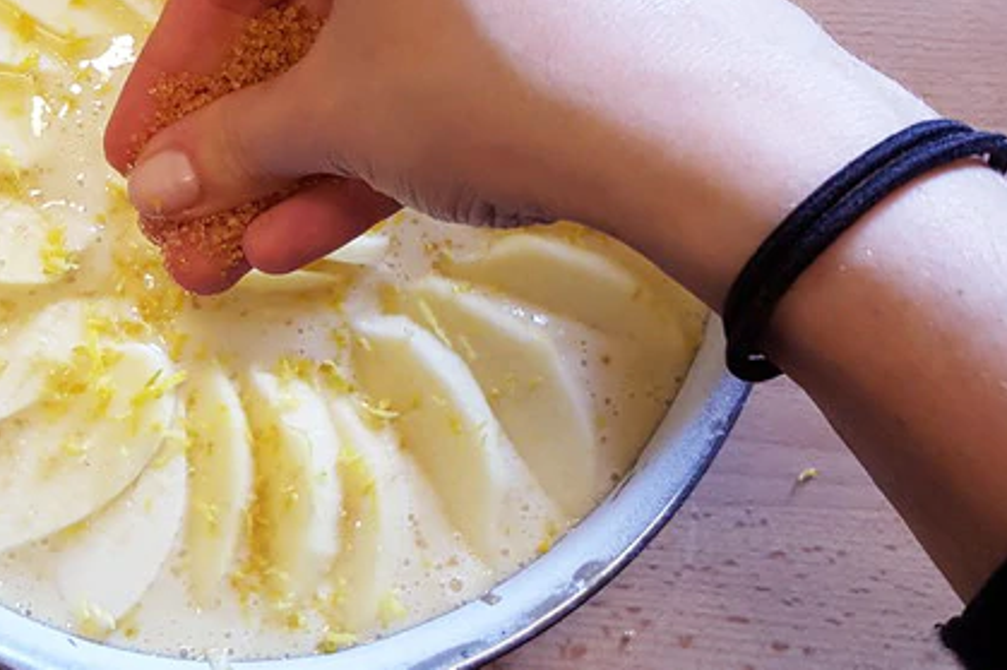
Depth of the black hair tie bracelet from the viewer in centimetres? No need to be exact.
39

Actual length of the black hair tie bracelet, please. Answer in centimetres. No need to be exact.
6

